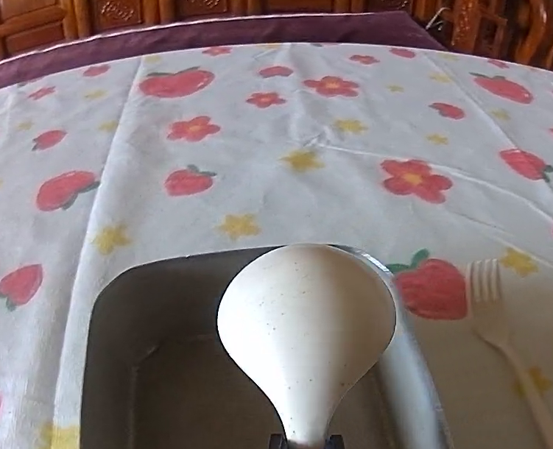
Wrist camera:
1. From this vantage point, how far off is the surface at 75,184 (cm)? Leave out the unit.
33
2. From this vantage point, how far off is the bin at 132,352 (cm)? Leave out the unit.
20
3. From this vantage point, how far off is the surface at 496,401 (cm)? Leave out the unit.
19
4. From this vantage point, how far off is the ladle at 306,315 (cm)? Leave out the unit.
12
